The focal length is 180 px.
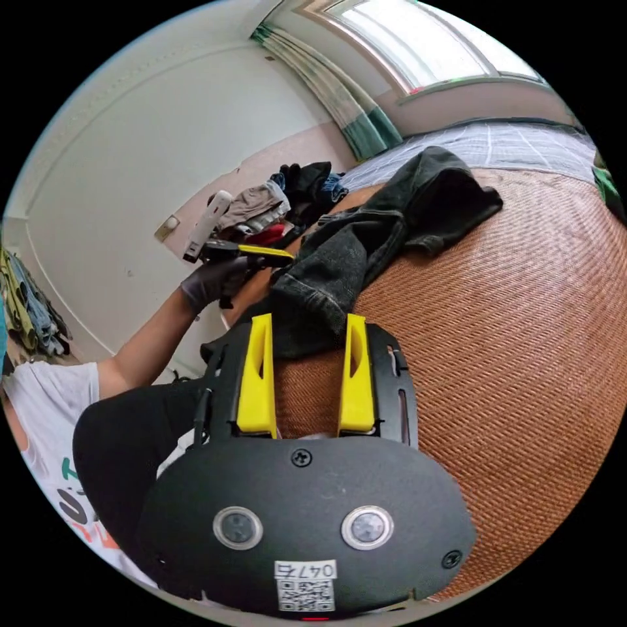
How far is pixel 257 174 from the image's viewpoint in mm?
1220

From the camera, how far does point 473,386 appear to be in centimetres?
9.2

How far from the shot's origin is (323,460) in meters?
0.04

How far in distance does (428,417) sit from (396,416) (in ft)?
0.22

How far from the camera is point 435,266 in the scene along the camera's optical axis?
16.8cm

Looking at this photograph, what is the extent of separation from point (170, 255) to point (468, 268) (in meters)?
1.66

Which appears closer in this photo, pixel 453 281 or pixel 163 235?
pixel 453 281

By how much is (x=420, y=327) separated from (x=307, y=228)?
0.64 metres

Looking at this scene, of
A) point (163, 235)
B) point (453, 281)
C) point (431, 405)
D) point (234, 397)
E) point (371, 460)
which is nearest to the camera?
point (371, 460)

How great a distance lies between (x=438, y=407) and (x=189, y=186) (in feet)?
5.83

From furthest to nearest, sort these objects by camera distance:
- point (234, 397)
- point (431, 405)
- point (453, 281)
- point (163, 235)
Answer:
1. point (163, 235)
2. point (453, 281)
3. point (431, 405)
4. point (234, 397)

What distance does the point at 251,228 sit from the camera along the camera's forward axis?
0.51 meters

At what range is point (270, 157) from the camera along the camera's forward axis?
1208mm

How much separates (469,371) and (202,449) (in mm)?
156

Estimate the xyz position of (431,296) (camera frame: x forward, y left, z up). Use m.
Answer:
(0.153, -0.110, 0.021)

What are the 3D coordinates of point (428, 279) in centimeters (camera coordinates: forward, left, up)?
(16.5, -11.6, 3.9)

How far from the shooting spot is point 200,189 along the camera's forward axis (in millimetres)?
1060

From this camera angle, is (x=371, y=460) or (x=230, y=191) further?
(x=230, y=191)

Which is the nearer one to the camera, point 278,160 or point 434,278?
point 434,278

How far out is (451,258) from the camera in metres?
0.16

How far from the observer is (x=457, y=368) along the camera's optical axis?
10.6 centimetres

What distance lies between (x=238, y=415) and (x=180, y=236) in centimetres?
160.9

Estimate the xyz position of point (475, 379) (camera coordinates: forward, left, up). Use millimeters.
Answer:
(93, -111, -42)
